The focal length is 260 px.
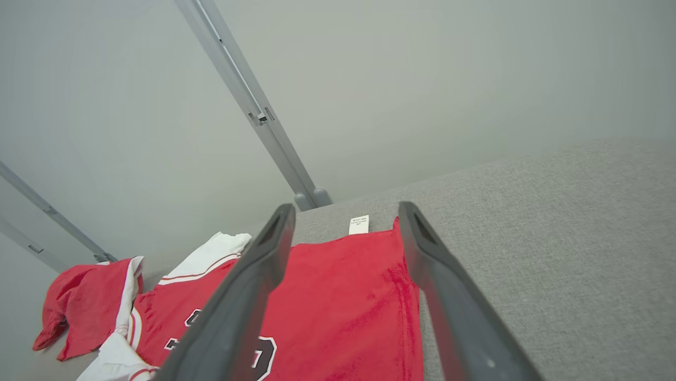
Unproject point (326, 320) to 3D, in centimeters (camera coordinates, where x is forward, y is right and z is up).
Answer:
(26.4, -1.1, -13.2)

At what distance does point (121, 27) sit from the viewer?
578 millimetres

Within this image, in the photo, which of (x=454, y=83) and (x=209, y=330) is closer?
(x=209, y=330)

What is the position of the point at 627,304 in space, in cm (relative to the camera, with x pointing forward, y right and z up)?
(18.1, 21.5, -8.4)

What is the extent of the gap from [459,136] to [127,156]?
97.0cm

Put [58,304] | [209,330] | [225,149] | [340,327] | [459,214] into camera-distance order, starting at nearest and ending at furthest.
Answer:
[209,330] → [340,327] → [459,214] → [58,304] → [225,149]

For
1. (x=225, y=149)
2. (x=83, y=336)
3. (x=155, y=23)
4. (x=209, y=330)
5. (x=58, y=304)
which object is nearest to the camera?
(x=209, y=330)

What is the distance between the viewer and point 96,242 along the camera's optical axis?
43.13 inches

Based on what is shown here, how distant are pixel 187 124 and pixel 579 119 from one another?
38.06 inches

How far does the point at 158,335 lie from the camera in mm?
337

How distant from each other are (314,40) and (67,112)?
2.527ft

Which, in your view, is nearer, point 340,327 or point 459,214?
point 340,327

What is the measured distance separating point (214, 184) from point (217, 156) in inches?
4.34

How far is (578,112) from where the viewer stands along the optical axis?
561 millimetres

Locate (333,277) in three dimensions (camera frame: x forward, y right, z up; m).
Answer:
(0.305, -0.004, -0.101)

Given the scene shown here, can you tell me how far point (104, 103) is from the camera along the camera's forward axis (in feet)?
2.30

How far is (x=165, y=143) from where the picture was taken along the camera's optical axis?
755mm

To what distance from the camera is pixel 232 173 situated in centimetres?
79.0

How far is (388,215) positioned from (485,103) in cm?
40.4

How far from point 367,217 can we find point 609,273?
24.7cm

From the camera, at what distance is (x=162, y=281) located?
43.6 cm

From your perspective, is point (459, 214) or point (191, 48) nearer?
point (459, 214)

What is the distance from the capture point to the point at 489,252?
0.26 metres
